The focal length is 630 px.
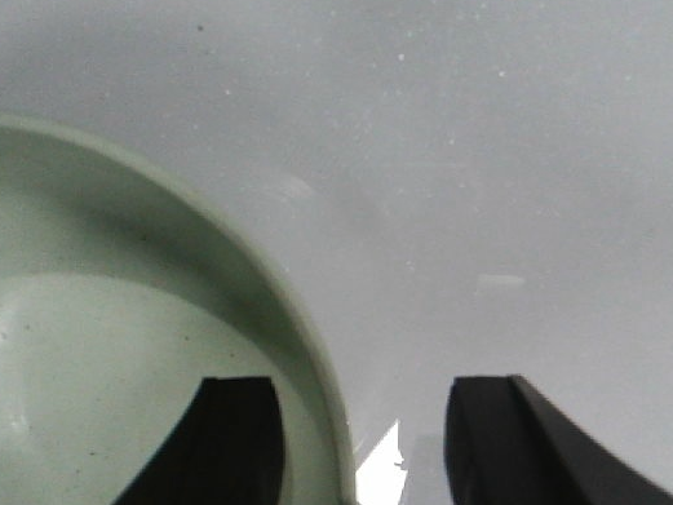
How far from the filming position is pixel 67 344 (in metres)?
0.168

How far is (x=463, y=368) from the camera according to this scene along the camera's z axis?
16.0 cm

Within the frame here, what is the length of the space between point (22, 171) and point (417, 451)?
122 mm

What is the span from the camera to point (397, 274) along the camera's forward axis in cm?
15.9

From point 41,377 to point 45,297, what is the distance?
21 millimetres

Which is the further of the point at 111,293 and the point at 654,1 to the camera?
the point at 111,293

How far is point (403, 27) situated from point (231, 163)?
5.3cm

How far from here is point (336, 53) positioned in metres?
0.155

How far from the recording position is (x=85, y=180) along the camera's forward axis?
0.161m

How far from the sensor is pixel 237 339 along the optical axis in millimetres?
163

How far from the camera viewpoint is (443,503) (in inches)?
6.46

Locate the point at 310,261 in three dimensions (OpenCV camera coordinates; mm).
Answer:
(-7, 2, 161)

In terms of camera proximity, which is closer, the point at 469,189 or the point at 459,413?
the point at 459,413

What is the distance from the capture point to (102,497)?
171 mm

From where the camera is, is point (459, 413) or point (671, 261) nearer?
point (459, 413)

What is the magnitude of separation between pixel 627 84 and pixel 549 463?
0.099 m

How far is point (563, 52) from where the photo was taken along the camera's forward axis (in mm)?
149

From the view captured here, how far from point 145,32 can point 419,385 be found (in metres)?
0.112

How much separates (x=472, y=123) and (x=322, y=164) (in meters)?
0.038

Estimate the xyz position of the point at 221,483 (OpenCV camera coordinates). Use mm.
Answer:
(-15, 31, 85)

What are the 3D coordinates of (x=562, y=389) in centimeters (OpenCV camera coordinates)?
(5.6, 3.4, 15.7)

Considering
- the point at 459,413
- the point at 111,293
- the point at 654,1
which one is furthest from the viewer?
the point at 111,293

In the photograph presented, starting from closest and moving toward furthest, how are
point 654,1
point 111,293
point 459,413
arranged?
point 459,413 < point 654,1 < point 111,293
